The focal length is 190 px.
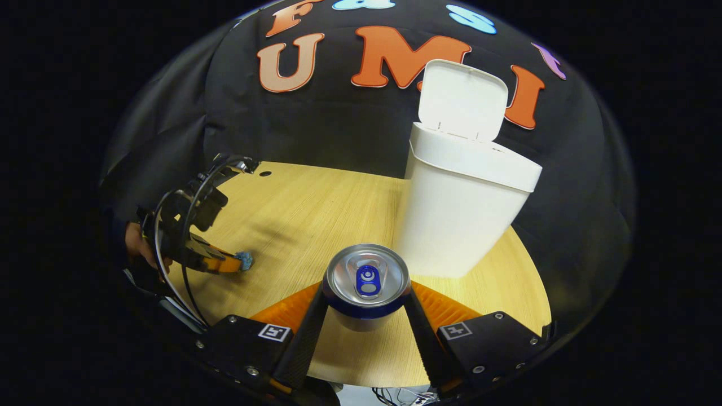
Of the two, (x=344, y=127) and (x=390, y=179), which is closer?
(x=344, y=127)

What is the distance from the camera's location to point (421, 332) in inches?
3.01

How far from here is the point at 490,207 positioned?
187mm

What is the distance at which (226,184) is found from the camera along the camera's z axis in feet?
1.757

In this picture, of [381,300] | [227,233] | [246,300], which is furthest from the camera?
[227,233]

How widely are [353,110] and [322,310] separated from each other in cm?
59.1

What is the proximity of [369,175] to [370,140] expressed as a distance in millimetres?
155

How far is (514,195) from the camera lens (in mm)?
166

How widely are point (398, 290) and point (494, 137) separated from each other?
38.1 centimetres

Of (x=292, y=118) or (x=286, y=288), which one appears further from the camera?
(x=292, y=118)

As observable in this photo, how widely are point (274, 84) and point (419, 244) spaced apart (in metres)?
0.728

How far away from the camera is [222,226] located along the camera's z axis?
35.7cm

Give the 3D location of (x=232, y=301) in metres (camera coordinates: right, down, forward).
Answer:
(-0.219, 0.178, 0.205)

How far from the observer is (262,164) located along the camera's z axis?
706 mm

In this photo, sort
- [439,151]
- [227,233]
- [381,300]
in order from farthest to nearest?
[227,233], [439,151], [381,300]

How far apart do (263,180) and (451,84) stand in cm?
64.8

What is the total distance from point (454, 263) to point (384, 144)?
0.478 metres

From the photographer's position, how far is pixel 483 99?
0.768 ft

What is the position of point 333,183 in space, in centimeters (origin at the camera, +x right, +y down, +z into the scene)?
(-9.8, -9.4, 59.1)

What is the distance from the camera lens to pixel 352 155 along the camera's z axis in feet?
2.109

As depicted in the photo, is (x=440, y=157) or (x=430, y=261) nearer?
(x=440, y=157)

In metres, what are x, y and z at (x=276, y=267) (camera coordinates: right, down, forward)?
(-0.159, 0.123, 0.290)

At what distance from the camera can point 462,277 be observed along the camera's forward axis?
290 millimetres
